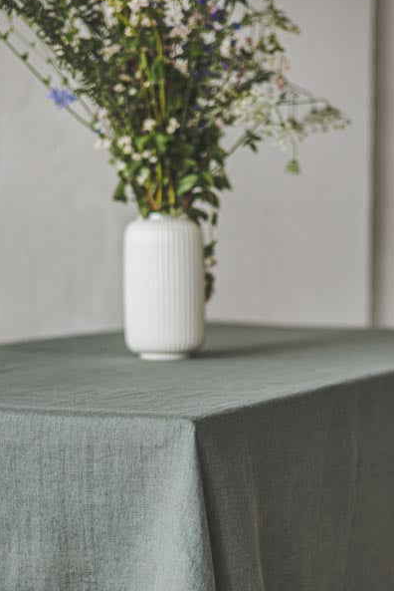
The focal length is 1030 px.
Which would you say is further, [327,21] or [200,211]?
[327,21]

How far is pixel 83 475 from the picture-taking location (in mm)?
1099

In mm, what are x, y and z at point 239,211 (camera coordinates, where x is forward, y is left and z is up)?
(3302, -135, 266)

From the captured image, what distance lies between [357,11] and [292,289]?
931 millimetres

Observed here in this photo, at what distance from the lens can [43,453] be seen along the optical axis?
1117 millimetres

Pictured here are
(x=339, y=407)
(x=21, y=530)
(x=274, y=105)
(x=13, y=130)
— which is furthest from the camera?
(x=13, y=130)

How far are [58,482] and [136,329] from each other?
26.3 inches

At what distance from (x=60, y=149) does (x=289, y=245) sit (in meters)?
0.81

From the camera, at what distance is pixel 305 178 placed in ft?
11.1

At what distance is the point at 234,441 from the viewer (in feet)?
3.59

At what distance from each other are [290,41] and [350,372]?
2057 millimetres

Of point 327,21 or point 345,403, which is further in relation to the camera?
point 327,21

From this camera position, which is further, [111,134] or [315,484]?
[111,134]

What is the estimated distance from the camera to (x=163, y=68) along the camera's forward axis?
173cm

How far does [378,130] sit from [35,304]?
1352 mm

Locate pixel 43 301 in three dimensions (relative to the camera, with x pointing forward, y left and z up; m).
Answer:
(3.07, 0.46, -0.02)

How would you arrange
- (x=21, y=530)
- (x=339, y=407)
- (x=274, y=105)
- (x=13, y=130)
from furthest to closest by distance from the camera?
(x=13, y=130) → (x=274, y=105) → (x=339, y=407) → (x=21, y=530)

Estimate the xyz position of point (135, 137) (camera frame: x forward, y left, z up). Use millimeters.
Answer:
(1752, 103, 265)

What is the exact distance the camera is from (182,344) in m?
1.75

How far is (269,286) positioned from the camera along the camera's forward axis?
11.0ft

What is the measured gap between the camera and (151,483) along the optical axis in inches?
42.2

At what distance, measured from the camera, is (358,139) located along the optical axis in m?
3.45

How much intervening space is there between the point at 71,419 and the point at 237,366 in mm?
559
